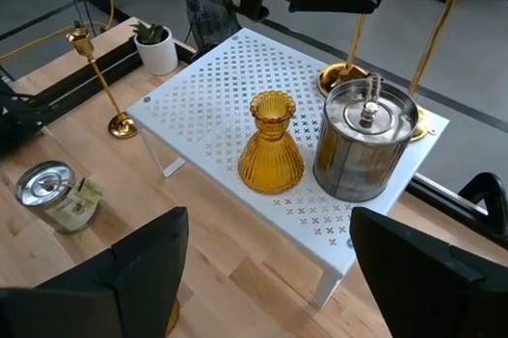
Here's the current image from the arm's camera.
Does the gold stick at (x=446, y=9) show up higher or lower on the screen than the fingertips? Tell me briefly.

The gold stick at (x=446, y=9) is higher in the camera image.

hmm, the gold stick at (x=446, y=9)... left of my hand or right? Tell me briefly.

Easy: right.

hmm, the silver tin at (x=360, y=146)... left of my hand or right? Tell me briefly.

Easy: right.

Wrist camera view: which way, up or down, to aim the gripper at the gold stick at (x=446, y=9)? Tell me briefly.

The gripper should go up.

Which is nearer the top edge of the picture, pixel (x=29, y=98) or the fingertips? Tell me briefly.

Pixel (x=29, y=98) is closer to the top edge than the fingertips.

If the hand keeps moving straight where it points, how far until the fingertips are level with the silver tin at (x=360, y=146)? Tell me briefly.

I'd say 13.8 centimetres.

